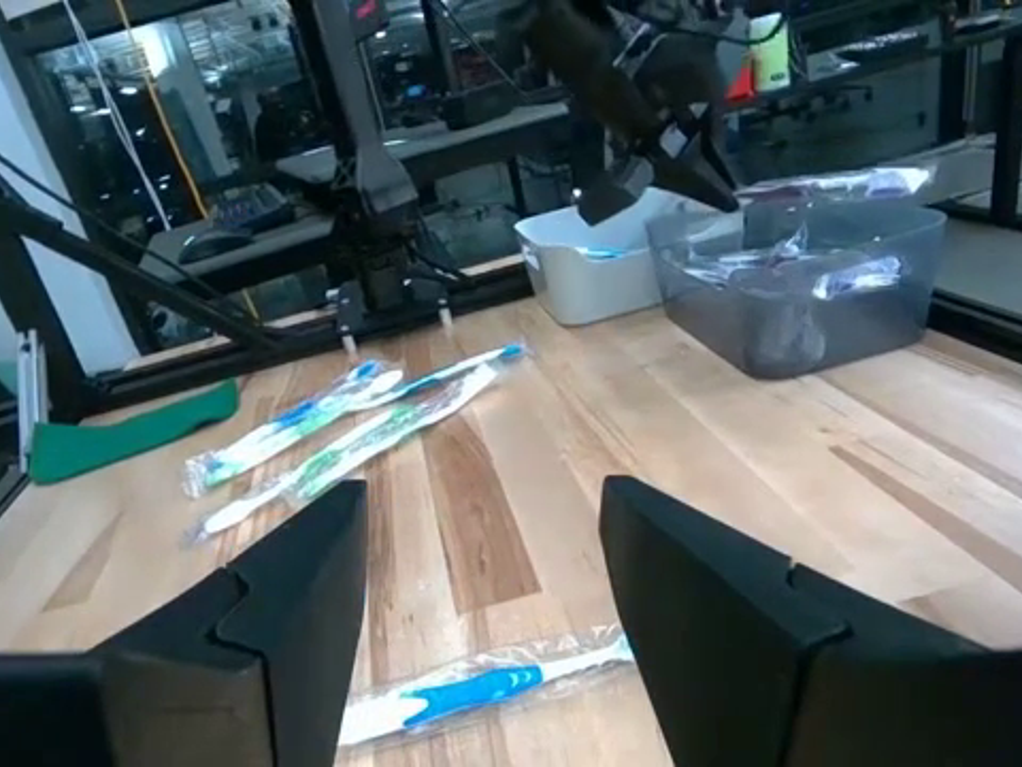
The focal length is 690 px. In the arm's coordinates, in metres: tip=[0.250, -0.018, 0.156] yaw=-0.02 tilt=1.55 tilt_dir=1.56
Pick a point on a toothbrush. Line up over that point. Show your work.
Toothbrush: at (420, 704)
Spot straight below the gripper: below the image
Gap right in the image ≈ -0.062 m
Gap up in the image ≈ 0.128 m
Image right, in the arm's axes = (cos(yaw), sin(yaw)) = (cos(-0.02), sin(-0.02)) = (1.000, -0.020)
Image up, in the arm's axes = (-sin(yaw), cos(yaw)) = (0.020, 1.000)
Move = gap right × image right + gap up × image up = -0.062 × (1.000, -0.020) + 0.128 × (0.020, 1.000) = (-0.059, 0.129) m
Target = tip + move = (0.250, -0.018) + (-0.059, 0.129) = (0.191, 0.111) m
Distance to move = √((-0.059)² + 0.129²) = 0.142 m
Lined up to begin with (within 0.02 m)? 0.142 ≥ 0.02, so no
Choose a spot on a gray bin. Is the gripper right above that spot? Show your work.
Gray bin: at (784, 333)
Spot straight below the gripper: below the image
Gap right in the image ≈ 0.192 m
Gap up in the image ≈ 0.341 m
Image right, in the arm's axes = (cos(yaw), sin(yaw)) = (cos(-0.02), sin(-0.02)) = (1.000, -0.020)
Image up, in the arm's axes = (-sin(yaw), cos(yaw)) = (0.020, 1.000)
Move = gap right × image right + gap up × image up = 0.192 × (1.000, -0.020) + 0.341 × (0.020, 1.000) = (0.199, 0.337) m
Target = tip + move = (0.250, -0.018) + (0.199, 0.337) = (0.449, 0.319) m
Distance to move = √(0.199² + 0.337²) = 0.391 m
Lined up (within 0.02 m)? 0.391 ≥ 0.02, so no
